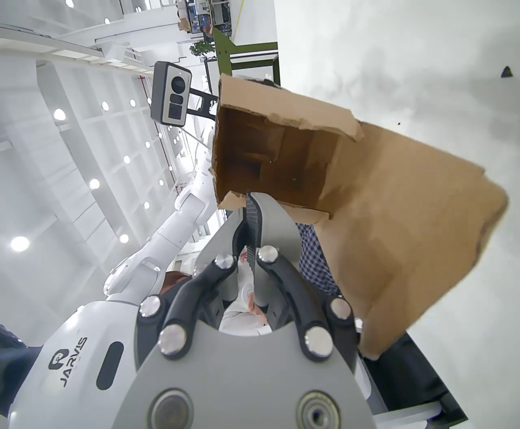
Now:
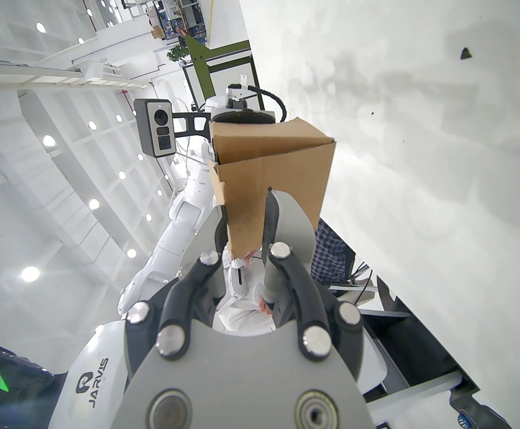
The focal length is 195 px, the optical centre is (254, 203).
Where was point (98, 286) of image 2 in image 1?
[86, 266]
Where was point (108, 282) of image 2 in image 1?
[97, 263]
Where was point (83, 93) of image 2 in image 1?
[101, 73]
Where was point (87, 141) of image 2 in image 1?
[97, 121]
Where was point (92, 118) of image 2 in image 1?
[106, 98]
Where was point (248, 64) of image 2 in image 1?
[271, 67]
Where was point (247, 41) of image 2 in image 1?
[275, 43]
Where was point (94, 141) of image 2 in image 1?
[105, 122]
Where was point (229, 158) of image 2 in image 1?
moved
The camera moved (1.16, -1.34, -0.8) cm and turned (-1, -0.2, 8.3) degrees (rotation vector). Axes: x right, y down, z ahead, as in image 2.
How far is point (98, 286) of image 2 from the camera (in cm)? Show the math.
Match in image 1: (86, 266)
Lens distortion: too large to triangulate
Depth by eye: about 393.0 cm
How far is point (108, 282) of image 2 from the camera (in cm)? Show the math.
Match in image 1: (97, 263)
Lens distortion: too large to triangulate
Depth by eye: about 398.4 cm
